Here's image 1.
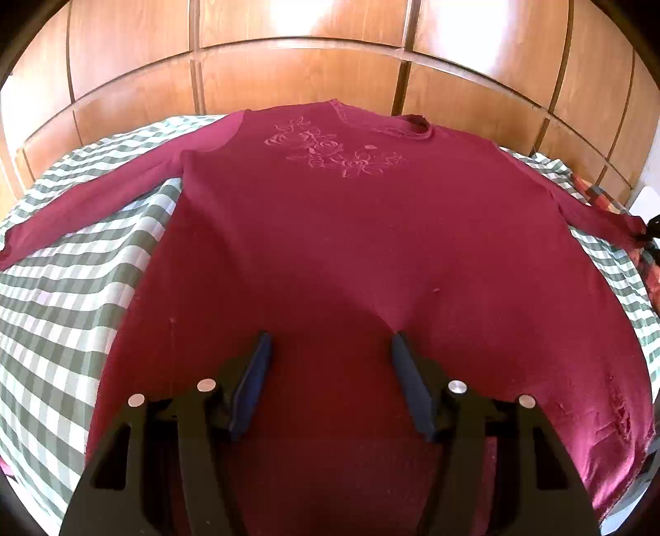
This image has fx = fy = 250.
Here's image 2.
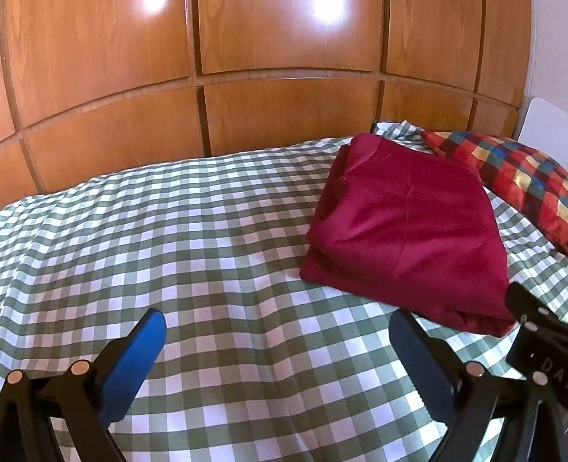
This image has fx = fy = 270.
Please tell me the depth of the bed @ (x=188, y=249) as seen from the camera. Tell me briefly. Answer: Its depth is about 27.2 centimetres.
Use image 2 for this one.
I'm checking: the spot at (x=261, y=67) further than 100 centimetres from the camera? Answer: no
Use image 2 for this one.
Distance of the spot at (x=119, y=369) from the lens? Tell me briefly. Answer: 6.6 centimetres.
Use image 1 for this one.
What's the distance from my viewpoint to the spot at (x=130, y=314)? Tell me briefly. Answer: Around 10.4 centimetres.
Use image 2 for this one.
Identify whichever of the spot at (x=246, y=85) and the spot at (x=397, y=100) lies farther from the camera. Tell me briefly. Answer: The spot at (x=397, y=100) is the farther one.
